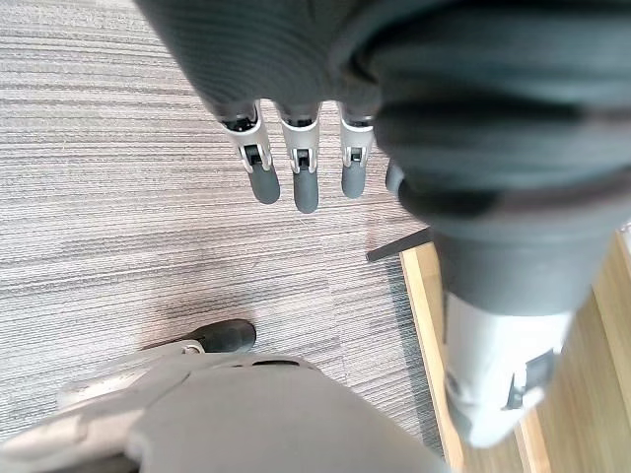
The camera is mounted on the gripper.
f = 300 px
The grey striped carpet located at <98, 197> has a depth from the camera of 19 inches.
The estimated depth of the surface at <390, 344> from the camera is 24 inches.
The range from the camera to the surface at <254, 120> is 5 inches.
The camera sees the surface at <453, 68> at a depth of 2 inches.
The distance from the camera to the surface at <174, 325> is 19 inches.
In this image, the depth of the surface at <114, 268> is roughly 19 inches.
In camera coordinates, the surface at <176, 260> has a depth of 20 inches.
